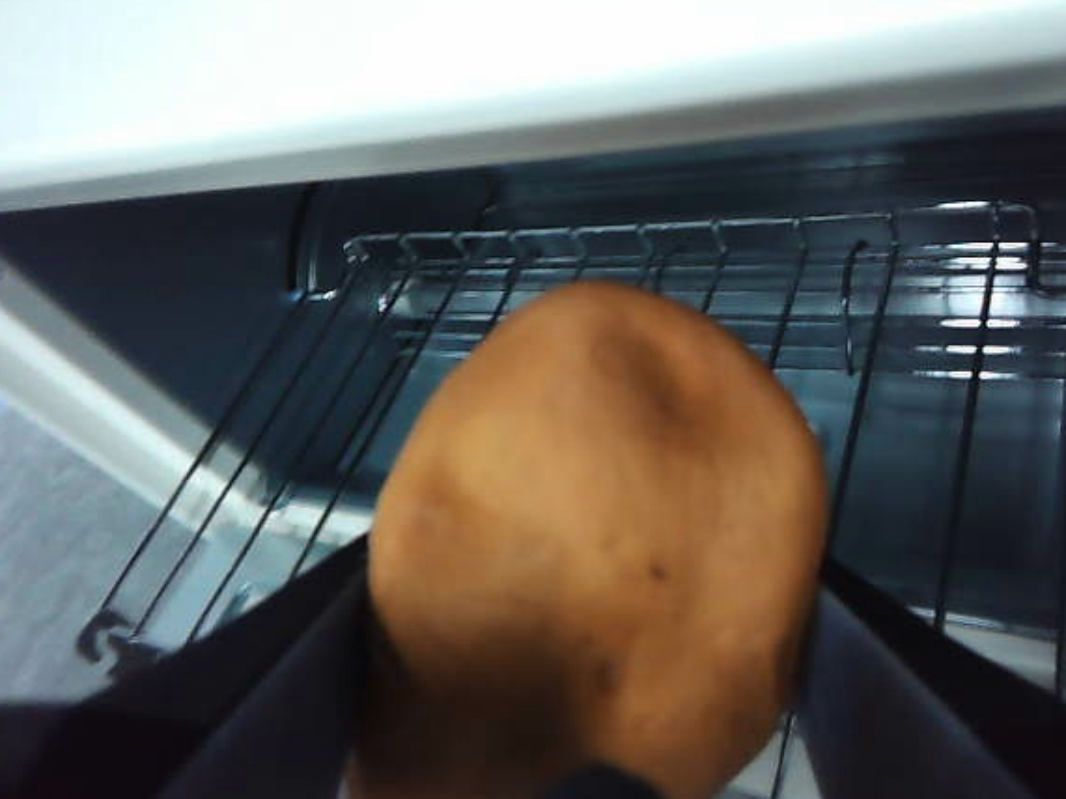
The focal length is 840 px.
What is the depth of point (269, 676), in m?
0.086
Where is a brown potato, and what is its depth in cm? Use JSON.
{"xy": [600, 546], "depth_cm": 8.9}
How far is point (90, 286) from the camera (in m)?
0.245
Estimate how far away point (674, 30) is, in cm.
8.5
